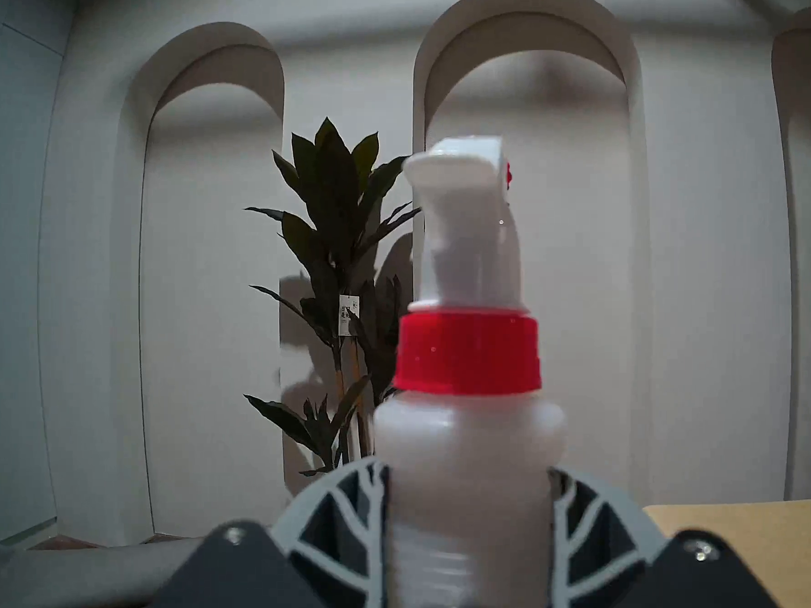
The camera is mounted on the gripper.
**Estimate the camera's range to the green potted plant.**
1.241 metres

